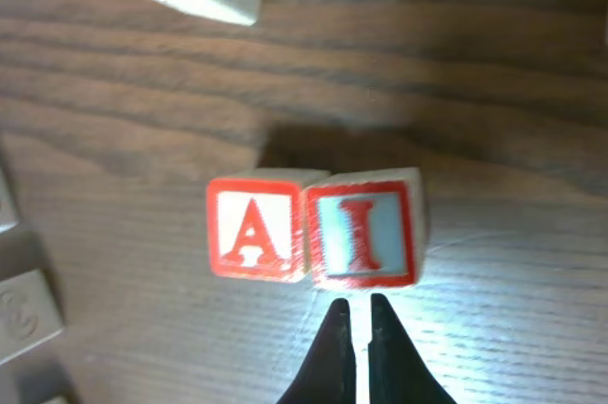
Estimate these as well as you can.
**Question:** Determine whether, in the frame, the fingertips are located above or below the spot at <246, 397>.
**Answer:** above

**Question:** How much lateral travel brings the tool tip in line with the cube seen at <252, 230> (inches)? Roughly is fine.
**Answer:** left 1

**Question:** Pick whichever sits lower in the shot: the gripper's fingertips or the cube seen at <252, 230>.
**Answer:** the gripper's fingertips

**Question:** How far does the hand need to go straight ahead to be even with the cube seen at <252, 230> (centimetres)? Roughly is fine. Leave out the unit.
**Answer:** 3

